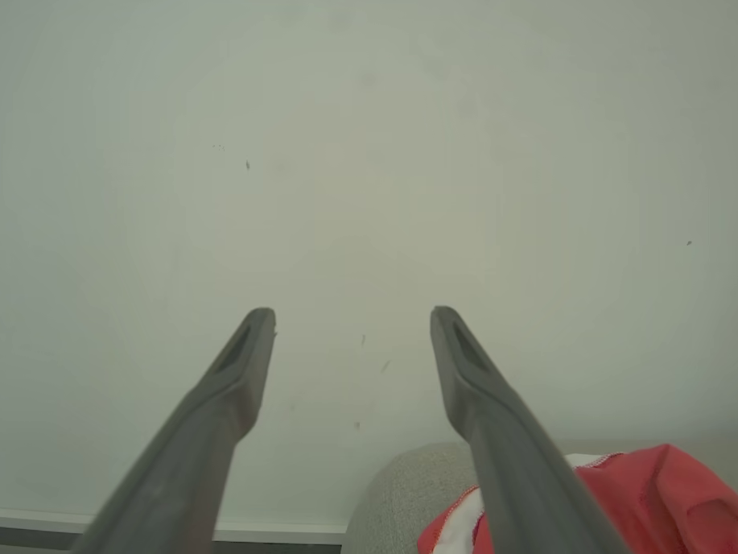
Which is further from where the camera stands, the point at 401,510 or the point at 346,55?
the point at 346,55

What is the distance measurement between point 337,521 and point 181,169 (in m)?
0.527

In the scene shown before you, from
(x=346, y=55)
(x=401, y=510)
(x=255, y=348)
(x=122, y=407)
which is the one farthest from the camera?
(x=122, y=407)

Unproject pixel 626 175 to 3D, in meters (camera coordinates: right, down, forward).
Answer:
(0.307, -0.121, 0.473)

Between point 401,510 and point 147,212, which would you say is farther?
point 147,212

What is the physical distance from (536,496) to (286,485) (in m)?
0.569

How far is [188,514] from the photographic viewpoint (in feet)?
0.193

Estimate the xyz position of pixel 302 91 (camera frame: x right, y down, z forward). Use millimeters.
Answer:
(-74, -202, 442)

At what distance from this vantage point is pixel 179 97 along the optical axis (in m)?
0.437

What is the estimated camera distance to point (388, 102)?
448mm

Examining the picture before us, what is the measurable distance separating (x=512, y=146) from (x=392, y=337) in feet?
0.881

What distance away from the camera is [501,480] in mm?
65

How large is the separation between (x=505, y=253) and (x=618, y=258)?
0.147m

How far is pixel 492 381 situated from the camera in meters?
0.084

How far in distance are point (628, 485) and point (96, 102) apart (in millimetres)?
583

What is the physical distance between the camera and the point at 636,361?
525 millimetres

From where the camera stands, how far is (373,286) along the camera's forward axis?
0.489m

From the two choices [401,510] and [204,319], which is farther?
[204,319]

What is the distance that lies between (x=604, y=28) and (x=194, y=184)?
0.487 meters

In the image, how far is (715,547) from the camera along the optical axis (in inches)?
6.72

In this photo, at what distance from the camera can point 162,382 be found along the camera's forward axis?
1.639ft

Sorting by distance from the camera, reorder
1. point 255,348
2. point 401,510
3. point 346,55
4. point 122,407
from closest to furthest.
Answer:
point 255,348 < point 401,510 < point 346,55 < point 122,407

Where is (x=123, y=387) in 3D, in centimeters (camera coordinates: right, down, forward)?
(-32.5, 14.6, 49.8)
